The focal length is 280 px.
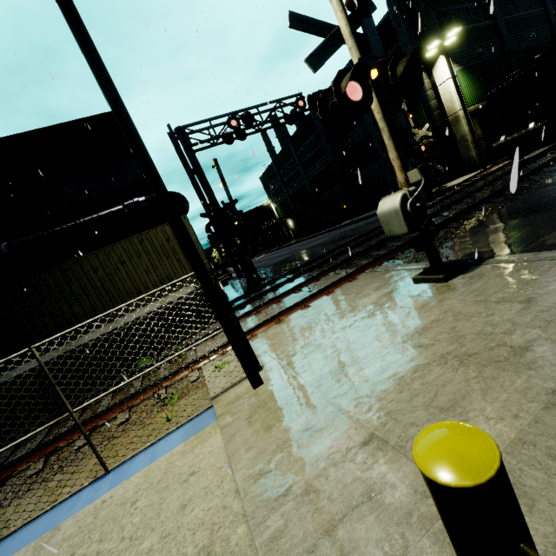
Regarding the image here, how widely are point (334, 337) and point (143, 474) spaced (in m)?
3.31

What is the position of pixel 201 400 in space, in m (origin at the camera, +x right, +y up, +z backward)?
(-1.39, -2.23, -5.04)

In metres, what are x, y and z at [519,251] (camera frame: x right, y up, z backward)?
(4.67, 0.51, -5.38)

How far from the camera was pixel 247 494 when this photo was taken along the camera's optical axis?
8.06 feet

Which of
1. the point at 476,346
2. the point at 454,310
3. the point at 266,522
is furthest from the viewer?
the point at 454,310

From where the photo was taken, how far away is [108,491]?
3600 mm

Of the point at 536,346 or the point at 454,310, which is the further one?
the point at 454,310

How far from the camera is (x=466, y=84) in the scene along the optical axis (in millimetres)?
22422

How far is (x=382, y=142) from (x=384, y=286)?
93.6 feet

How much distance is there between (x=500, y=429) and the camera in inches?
79.4

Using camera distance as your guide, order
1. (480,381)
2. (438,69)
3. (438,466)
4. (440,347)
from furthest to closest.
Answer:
(438,69), (440,347), (480,381), (438,466)

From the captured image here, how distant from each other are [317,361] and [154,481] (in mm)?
2552

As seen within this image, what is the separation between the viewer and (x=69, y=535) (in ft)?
10.2

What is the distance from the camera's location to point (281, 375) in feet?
8.18

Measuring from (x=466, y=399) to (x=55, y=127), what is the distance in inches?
698

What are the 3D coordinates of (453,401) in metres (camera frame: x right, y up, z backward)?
(1.53, -1.08, -2.42)

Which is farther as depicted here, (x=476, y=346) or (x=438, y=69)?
(x=438, y=69)

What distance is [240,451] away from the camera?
304cm

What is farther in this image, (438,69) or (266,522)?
(438,69)

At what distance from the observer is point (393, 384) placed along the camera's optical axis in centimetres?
298

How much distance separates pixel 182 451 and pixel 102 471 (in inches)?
64.2

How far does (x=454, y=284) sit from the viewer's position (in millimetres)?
4617

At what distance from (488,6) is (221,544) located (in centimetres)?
3775
